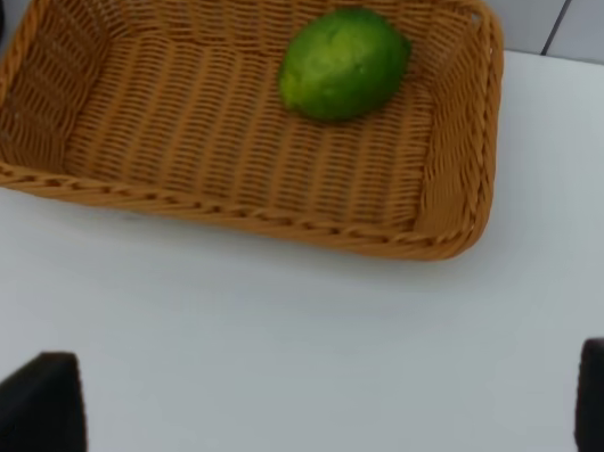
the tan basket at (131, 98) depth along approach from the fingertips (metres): 0.381
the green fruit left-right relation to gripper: right
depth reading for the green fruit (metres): 0.438
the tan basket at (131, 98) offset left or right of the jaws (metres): 0.127 left
